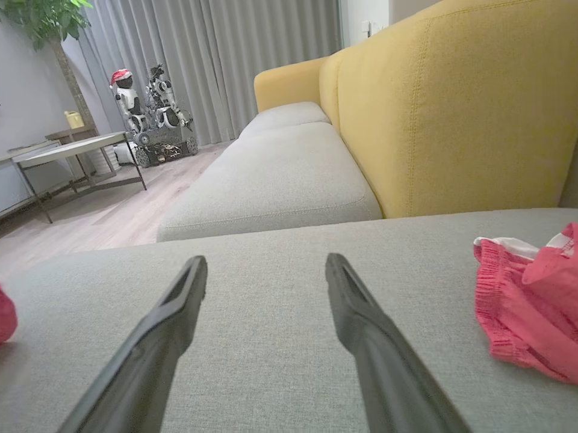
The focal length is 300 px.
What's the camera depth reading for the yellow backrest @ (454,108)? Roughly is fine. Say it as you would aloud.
fifty-three centimetres

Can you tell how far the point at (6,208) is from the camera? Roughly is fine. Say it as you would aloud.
one hundred ninety-eight centimetres

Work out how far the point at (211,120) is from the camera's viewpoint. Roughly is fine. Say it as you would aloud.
three hundred eighty-five centimetres

